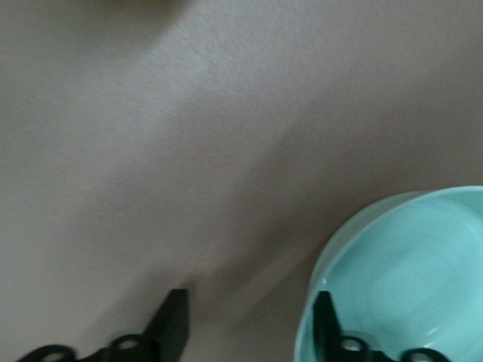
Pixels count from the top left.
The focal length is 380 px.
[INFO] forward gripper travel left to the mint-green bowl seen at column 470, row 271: 0.9 cm
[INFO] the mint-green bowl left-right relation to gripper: right
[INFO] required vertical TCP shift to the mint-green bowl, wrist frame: 1.3 cm up
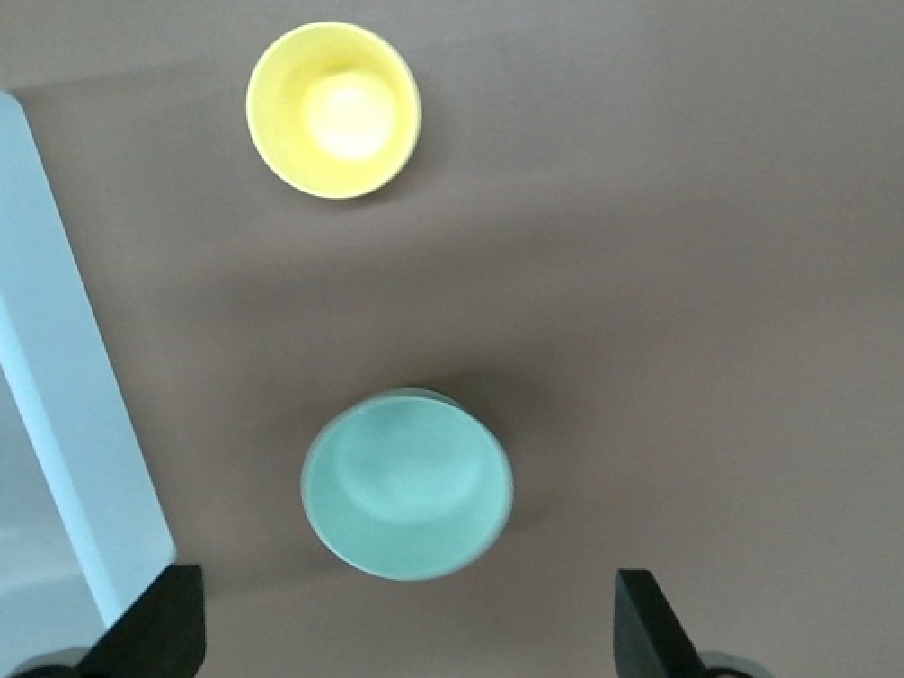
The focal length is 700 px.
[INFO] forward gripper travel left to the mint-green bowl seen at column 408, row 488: 28.4 cm
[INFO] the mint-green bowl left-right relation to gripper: left
